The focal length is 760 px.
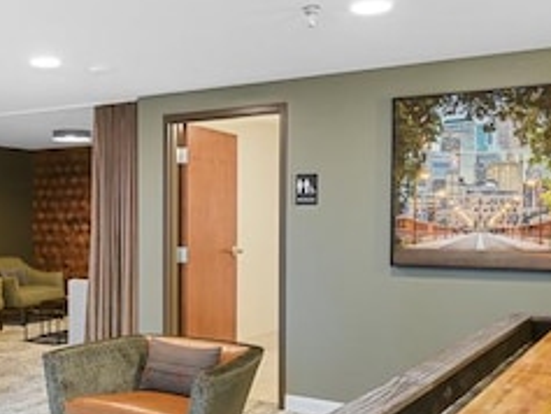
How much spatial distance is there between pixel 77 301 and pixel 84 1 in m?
4.24

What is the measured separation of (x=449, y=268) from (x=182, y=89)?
7.51 feet

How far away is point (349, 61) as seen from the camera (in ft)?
15.5

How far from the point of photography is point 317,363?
5.15 metres

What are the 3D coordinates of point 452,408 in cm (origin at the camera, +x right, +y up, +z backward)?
(46, -54, -215)

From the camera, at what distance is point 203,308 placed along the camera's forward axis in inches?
252

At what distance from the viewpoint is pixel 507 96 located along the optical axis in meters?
4.57

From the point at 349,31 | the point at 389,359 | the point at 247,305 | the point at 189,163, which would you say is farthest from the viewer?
the point at 247,305

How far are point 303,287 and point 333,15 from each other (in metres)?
2.13

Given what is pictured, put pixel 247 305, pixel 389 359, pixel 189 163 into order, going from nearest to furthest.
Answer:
pixel 389 359
pixel 189 163
pixel 247 305

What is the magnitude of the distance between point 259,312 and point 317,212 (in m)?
2.97

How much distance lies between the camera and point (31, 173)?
1007 centimetres

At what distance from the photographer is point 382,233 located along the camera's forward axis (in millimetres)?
4939

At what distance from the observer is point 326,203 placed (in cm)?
513

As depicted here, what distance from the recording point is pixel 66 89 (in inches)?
216

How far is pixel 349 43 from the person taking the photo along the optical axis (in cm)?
422

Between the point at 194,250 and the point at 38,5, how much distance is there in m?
3.16

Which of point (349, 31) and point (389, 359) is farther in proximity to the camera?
point (389, 359)

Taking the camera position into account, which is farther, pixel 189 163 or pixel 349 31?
pixel 189 163

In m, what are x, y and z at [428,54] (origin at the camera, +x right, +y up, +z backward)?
(0.85, 0.87, -4.56)

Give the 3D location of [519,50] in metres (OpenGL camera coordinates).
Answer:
(1.32, 0.87, -4.50)

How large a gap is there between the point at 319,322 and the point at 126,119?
2.32 metres
